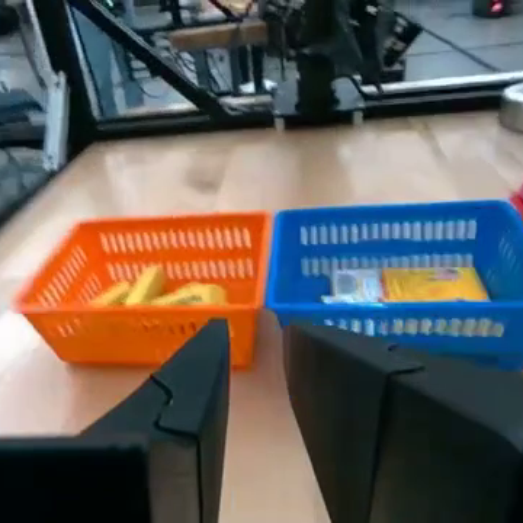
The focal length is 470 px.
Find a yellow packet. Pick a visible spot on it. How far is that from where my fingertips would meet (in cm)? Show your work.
Where the fingertips would meet: pixel (263, 339), depth ≈ 10.9 cm
Yellow packet: pixel (438, 284), depth ≈ 31.7 cm
Forward = object depth − fingertip depth = 31.7 − 10.9 = 20.8 cm
Right of the fingertips ≈ 13.8 cm
Down from the fingertips ≈ -0.2 cm
Straight-line distance = √(forward² + right² + down²) = √(20.8² + 13.8² + (-0.2)²) = 25.0 cm
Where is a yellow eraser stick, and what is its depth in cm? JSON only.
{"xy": [150, 282], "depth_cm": 34.7}
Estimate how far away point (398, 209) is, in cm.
32.5
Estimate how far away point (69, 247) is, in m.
0.347
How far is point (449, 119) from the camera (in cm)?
62.4
